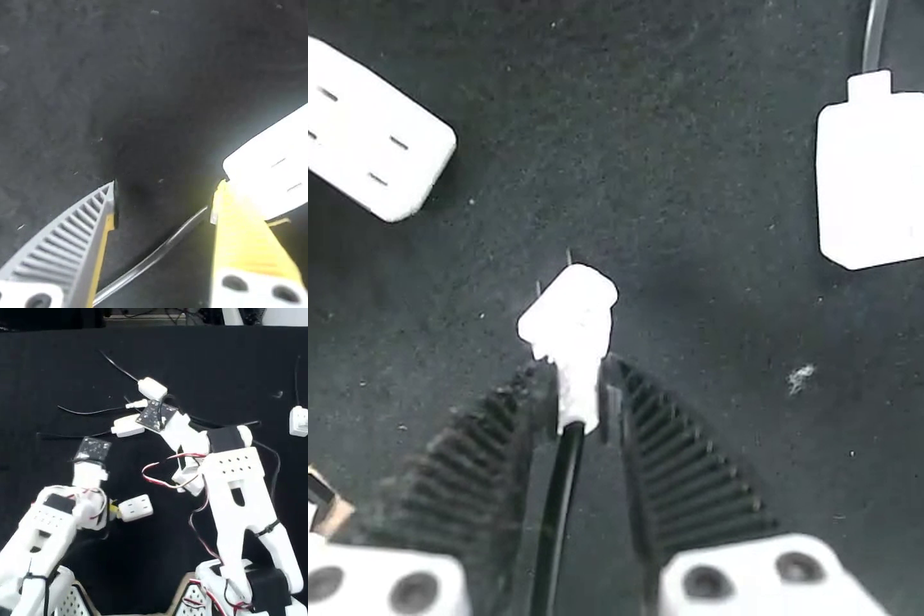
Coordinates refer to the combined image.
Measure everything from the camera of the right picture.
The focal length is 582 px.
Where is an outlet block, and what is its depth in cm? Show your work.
Position in the image: (348, 122)
Opposite edges: (312, 171), (378, 74)
Apparent size = √((378 - 312)² + (171 - 74)²) = 117 px
Real size ≈ 3.2 cm
Depth = focal length × real size / apparent size = 582 × 3.2 / 117 = 15.9 cm
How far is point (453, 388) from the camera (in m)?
0.205
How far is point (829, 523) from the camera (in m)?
0.237
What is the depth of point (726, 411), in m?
0.216
